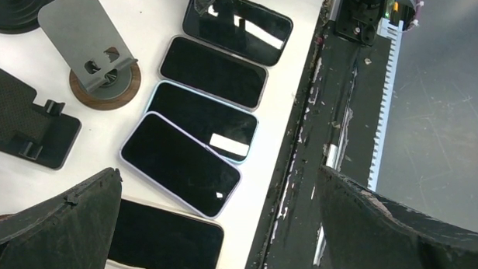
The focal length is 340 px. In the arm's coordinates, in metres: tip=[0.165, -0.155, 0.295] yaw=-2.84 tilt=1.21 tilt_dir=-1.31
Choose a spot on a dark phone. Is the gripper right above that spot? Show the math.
Dark phone: at (167, 243)
Where the gripper would land: (192, 219)
Offset right in the picture ≈ -0.029 m
Offset up in the picture ≈ -0.028 m
Picture right, in the arm's axes = (cos(yaw), sin(yaw)) = (cos(-2.84), sin(-2.84)) = (-0.955, -0.297)
Picture up, in the arm's axes = (-sin(yaw), cos(yaw)) = (0.297, -0.955)
Move = offset right × picture right + offset up × picture up = -0.029 × (-0.955, -0.297) + (-0.028) × (0.297, -0.955) = (0.019, 0.035) m
Goal = tip + move = (0.165, -0.155) + (0.019, 0.035) = (0.184, -0.120) m
Length of the move = √(0.019² + 0.035²) = 0.040 m
Lined up (within 0.02 m)? 0.040 ≥ 0.02, so no
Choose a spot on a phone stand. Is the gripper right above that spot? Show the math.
Phone stand: at (19, 127)
Where the gripper would land: (192, 219)
Offset right in the picture ≈ -0.186 m
Offset up in the picture ≈ 0.087 m
Picture right, in the arm's axes = (cos(yaw), sin(yaw)) = (cos(-2.84), sin(-2.84)) = (-0.955, -0.297)
Picture up, in the arm's axes = (-sin(yaw), cos(yaw)) = (0.297, -0.955)
Move = offset right × picture right + offset up × picture up = -0.186 × (-0.955, -0.297) + 0.087 × (0.297, -0.955) = (0.203, -0.028) m
Goal = tip + move = (0.165, -0.155) + (0.203, -0.028) = (0.368, -0.183) m
Length of the move = √(0.203² + (-0.028)²) = 0.205 m
Lined up (within 0.02 m)? 0.205 ≥ 0.02, so no
